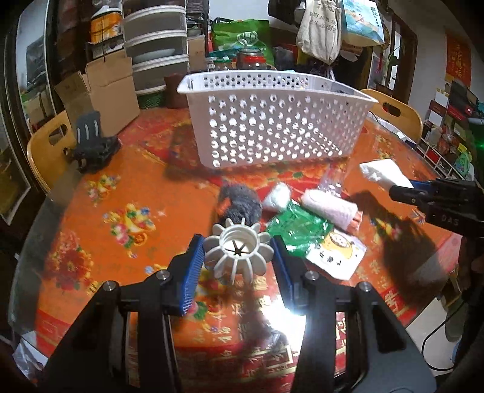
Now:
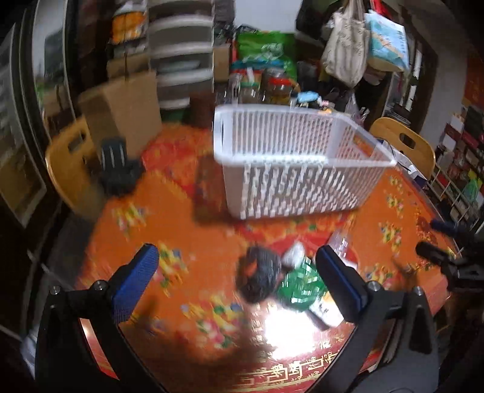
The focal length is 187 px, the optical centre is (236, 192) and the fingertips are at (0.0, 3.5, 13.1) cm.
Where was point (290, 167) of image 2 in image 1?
[257, 93]
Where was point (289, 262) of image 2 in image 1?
[273, 203]
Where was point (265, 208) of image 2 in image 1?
[239, 152]
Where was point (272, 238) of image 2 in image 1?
[251, 186]
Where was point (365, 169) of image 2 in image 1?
[344, 102]
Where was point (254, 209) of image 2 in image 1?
[227, 152]
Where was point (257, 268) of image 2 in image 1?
[231, 205]
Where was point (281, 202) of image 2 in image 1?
[256, 144]
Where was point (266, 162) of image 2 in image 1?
[231, 90]
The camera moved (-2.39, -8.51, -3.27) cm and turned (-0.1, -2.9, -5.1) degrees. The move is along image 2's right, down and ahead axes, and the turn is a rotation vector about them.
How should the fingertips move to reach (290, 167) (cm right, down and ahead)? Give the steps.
In image 1: (257, 93)
Lens distortion: too large to triangulate
Estimated depth: about 23.6 cm
Right of the camera: about 7.1 cm
Down from the camera: about -3.3 cm
From the fingertips = (right, down, depth) - fingertips = (7.1, -3.3, 23.6) - (0.0, 3.5, 13.1) = (7.1, -6.8, 10.5) cm
Between the fingers? no
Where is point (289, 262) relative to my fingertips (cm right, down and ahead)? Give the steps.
In image 1: (273, 203)
Lens distortion: too large to triangulate
Estimated depth: about 24.9 cm
Right of the camera: about 7.8 cm
Down from the camera: about 10.1 cm
From the fingertips = (right, down, depth) - fingertips = (7.8, 10.1, 24.9) - (0.0, 3.5, 13.1) = (7.8, 6.6, 11.8) cm
Between the fingers? no
